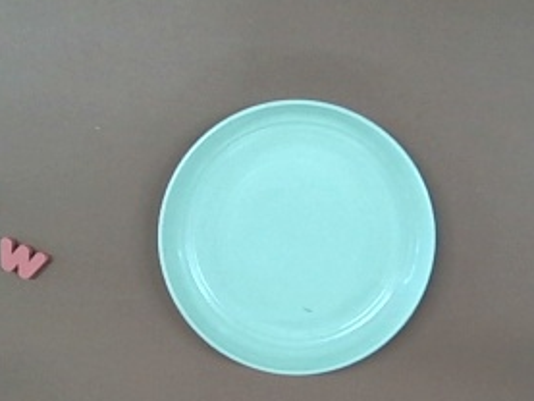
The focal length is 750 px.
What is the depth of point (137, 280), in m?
0.57
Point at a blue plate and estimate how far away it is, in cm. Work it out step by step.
Position in the image: (295, 238)
Edges: (159, 237), (434, 237)
Size in the image = 434 - 159 = 275 px
Real size ≈ 19.8 cm
Depth = focal length × real size / size in the image = 750 × 19.8 / 275 = 54.0 cm
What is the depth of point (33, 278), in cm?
57.2
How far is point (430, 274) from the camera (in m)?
0.54
